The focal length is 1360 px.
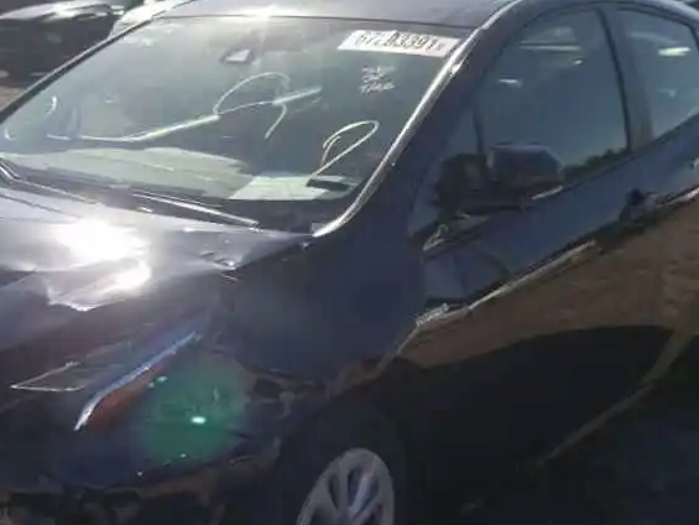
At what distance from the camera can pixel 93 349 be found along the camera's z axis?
298 centimetres

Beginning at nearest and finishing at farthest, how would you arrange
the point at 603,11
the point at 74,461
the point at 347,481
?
the point at 74,461
the point at 347,481
the point at 603,11

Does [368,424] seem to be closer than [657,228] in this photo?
Yes

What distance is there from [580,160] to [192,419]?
1.94 m

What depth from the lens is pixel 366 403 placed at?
3396 millimetres

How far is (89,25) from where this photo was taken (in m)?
17.8

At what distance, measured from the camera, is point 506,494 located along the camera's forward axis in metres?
4.68

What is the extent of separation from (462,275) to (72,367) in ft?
4.11

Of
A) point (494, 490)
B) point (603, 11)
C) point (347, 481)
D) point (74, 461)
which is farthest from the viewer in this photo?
point (603, 11)

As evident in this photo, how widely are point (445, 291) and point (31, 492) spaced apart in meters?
1.37

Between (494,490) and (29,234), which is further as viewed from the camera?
(494,490)

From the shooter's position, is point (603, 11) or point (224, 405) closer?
point (224, 405)

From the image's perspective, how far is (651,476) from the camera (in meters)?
4.95

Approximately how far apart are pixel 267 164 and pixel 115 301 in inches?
38.4

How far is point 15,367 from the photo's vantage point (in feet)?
9.52

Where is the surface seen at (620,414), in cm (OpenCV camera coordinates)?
(99, 56, 516)

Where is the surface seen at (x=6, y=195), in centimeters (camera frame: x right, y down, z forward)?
(-100, -20, 390)

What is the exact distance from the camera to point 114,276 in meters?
3.20

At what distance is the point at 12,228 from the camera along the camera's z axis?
3.52 m

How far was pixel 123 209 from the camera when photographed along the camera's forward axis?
372 cm

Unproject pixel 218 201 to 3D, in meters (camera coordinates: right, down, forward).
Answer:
(-0.36, -0.17, 3.75)

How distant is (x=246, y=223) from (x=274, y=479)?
0.79 metres

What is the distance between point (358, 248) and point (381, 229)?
0.12 metres
